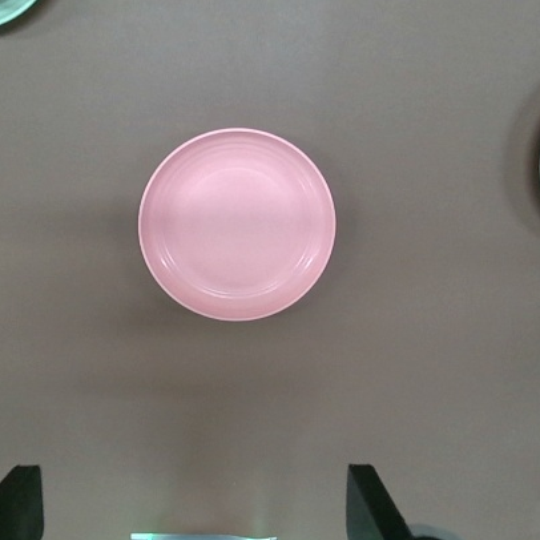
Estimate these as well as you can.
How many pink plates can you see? Just one.
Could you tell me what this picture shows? A round pink plate rests on a plain greyish surface, seen from above, with dark gripper fingers at the bottom and parts of other objects at the edges.
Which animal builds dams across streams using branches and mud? The beaver.
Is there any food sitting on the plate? No, the plate is empty.
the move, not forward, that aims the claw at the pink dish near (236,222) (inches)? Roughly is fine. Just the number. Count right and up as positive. 1, 4
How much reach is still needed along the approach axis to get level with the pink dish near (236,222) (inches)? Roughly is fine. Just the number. 15
